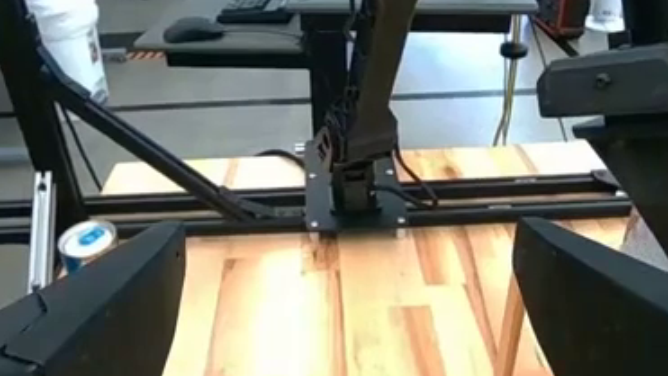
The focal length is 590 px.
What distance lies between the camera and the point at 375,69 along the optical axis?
573 mm

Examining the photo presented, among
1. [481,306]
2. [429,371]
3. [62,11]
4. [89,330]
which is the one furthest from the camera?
[62,11]

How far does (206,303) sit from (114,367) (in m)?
0.594

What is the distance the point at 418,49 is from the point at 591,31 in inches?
42.65

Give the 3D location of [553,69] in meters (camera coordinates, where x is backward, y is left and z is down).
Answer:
(-0.225, -0.084, -0.046)

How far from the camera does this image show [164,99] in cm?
304.3

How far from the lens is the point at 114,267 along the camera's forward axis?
0.081m

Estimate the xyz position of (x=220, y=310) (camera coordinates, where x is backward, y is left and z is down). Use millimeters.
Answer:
(-641, 125, 133)

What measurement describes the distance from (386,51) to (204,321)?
0.342 meters

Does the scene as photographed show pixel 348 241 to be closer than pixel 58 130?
No

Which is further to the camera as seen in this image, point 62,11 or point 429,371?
point 62,11

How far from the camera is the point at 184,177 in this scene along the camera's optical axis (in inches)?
27.36

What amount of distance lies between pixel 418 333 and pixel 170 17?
91.9 centimetres

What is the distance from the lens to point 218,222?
749 millimetres

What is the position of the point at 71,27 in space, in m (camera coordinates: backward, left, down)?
(-2.651, 1.262, -0.766)

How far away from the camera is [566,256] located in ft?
0.303

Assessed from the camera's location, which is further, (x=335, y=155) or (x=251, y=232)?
(x=251, y=232)

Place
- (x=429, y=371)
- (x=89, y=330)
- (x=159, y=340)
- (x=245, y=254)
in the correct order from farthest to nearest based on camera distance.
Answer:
(x=245, y=254), (x=429, y=371), (x=159, y=340), (x=89, y=330)

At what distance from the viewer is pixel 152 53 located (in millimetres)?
1167

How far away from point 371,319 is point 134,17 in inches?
151.33

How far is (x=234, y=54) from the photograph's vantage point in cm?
113.2

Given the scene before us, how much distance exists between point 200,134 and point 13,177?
827 millimetres

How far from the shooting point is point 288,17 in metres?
1.206
